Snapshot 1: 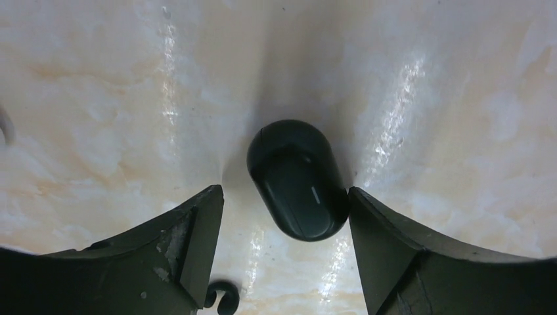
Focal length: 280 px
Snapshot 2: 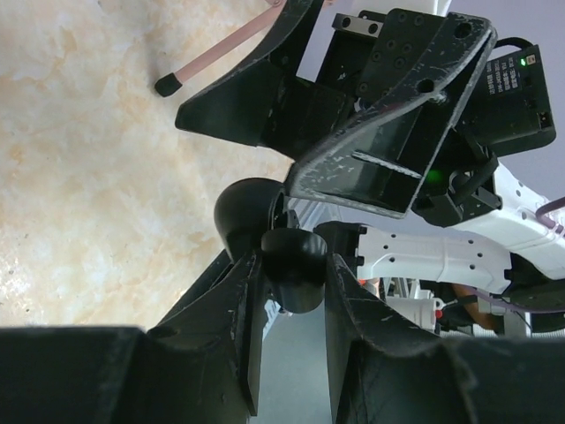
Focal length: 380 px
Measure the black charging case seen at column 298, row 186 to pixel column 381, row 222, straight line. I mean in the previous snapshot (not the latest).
My estimate is 41 mm.
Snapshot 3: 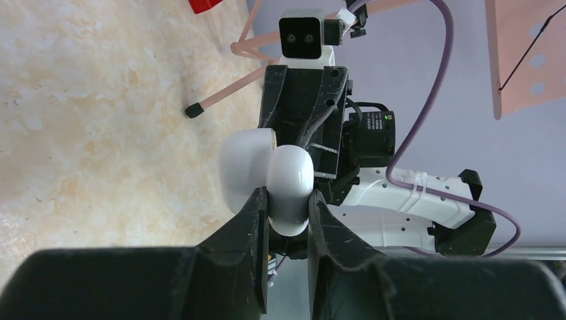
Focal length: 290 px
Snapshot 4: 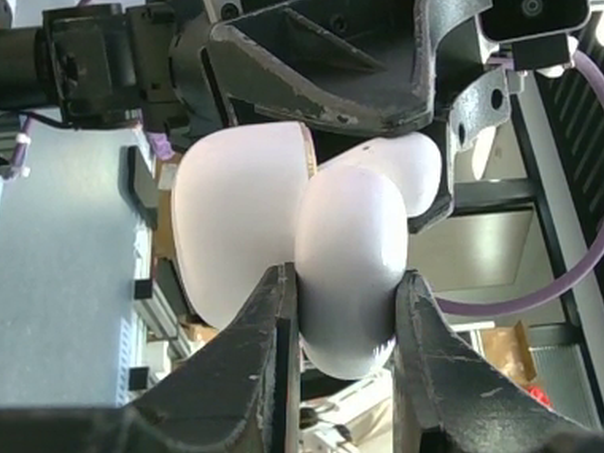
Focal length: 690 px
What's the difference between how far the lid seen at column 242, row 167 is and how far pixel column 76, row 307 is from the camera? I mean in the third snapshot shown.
Roughly 122 mm farther from the camera.
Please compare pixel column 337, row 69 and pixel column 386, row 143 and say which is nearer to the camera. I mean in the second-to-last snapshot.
pixel column 337, row 69
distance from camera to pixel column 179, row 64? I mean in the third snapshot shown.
It's roughly 460 mm from the lens.
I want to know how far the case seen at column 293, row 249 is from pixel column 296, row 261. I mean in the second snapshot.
Just about 4 mm.
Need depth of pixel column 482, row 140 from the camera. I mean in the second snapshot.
262 mm.
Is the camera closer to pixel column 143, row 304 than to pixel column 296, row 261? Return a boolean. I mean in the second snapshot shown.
False
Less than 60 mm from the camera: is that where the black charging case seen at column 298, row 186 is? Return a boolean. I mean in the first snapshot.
False
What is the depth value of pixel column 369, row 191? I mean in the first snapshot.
Somewhere near 154 mm.
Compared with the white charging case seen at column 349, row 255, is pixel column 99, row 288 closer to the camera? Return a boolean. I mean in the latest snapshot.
False
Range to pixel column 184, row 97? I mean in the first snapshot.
Maybe 134 mm.
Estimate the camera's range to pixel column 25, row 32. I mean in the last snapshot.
Approximately 502 mm.
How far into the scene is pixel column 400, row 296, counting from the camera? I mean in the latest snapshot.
It's 126 mm away.
